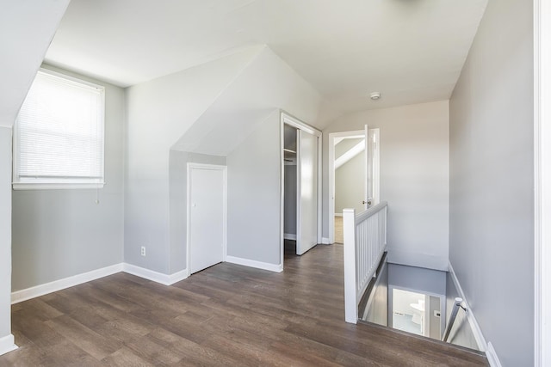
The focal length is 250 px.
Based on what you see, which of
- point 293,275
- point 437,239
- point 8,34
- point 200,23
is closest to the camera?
point 8,34

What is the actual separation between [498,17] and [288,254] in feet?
11.8

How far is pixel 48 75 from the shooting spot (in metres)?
2.64

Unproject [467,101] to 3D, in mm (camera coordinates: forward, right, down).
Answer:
(2508, 1903, -812)

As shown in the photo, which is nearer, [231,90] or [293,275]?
[231,90]

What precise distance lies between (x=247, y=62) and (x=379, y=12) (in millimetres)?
1155

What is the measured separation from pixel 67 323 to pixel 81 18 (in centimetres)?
244

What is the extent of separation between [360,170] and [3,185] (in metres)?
8.08

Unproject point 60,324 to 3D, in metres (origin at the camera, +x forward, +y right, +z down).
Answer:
(2.12, -1.81, 1.19)

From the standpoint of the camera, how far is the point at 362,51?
94.3 inches

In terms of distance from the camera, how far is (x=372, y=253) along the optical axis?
3.04 m

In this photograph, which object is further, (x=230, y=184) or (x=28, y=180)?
(x=230, y=184)

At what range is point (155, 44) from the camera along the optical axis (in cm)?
224

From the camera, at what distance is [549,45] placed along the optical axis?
1.04m

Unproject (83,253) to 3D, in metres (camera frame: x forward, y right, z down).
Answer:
(2.99, -2.27, 0.84)

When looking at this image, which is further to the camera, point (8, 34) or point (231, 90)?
point (231, 90)

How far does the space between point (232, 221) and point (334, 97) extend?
2352 mm

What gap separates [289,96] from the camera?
10.6 feet

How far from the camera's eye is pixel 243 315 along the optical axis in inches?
89.6

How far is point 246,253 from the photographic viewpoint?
11.6 ft

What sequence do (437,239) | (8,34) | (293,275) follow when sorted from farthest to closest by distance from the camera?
(437,239) → (293,275) → (8,34)

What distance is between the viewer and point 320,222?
475 cm

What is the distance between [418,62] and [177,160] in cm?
285
